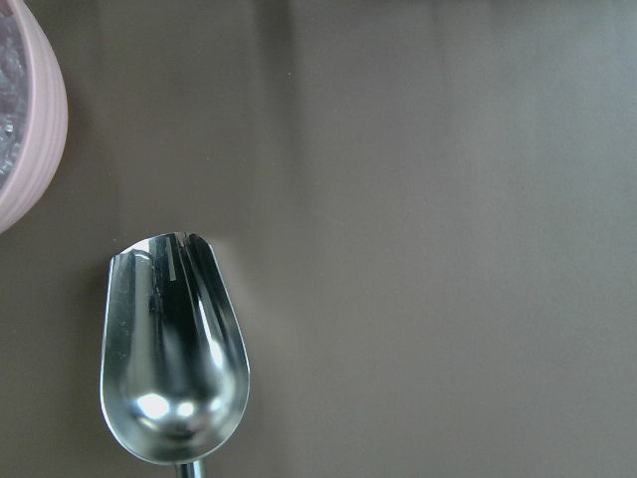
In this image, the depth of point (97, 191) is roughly 0.329 m.
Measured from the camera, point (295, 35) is 0.324 m away.
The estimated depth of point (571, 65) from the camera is 0.323 m.
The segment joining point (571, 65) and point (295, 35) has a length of 0.196 m.
